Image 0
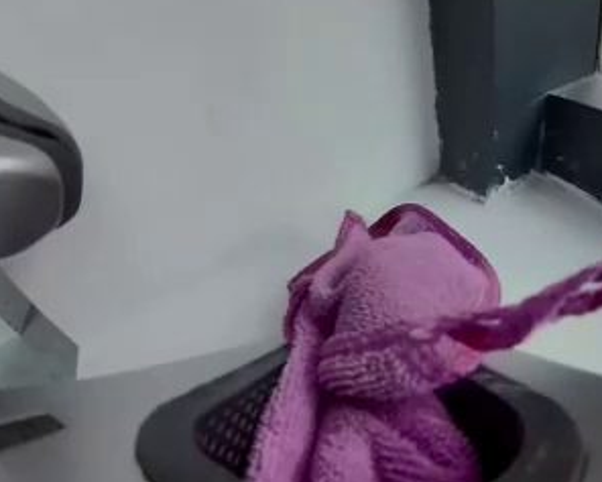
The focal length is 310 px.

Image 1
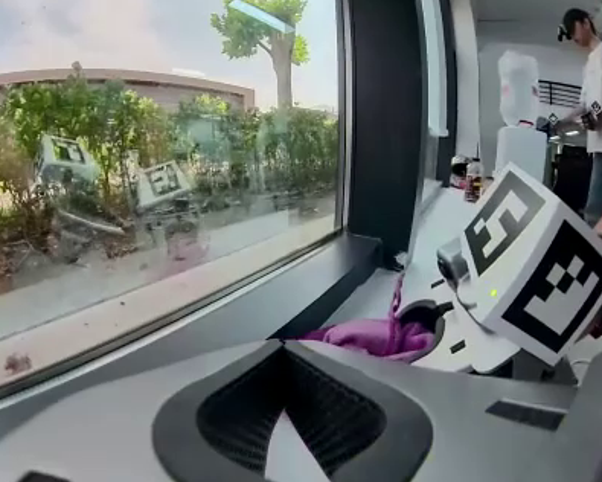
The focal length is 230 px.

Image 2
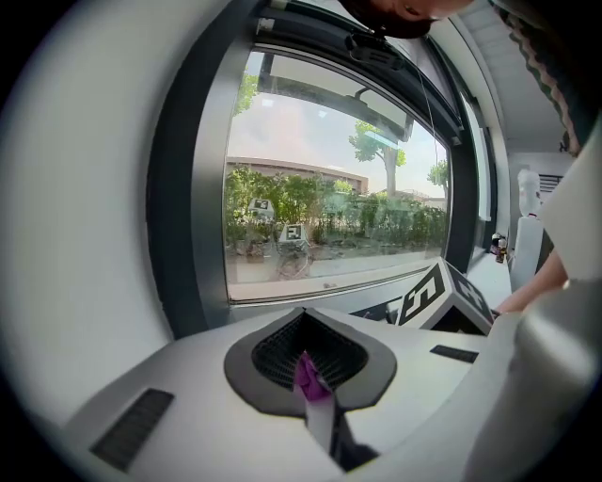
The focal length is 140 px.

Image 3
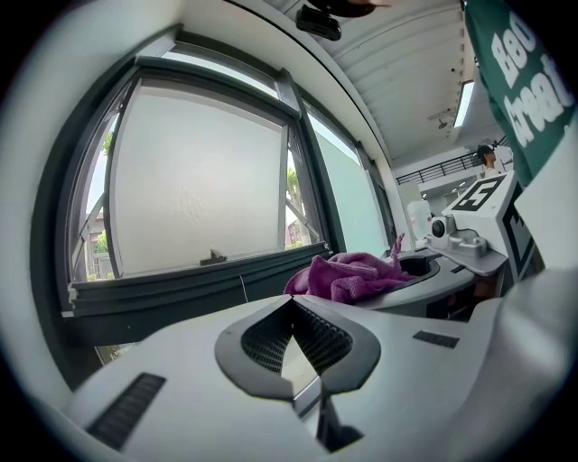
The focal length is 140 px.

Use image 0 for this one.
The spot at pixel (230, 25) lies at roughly 10.8 cm from the camera.
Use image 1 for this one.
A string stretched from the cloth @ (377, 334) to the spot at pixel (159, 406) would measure 16.1 cm.
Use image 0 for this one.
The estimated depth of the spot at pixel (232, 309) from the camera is 16.5 cm.
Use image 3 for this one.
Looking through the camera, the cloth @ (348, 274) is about 9.5 cm away.
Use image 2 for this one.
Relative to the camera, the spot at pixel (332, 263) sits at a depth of 32.7 cm.
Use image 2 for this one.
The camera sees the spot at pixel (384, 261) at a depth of 38.4 cm.
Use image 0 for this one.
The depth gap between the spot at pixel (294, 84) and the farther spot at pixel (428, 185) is 5.1 cm.
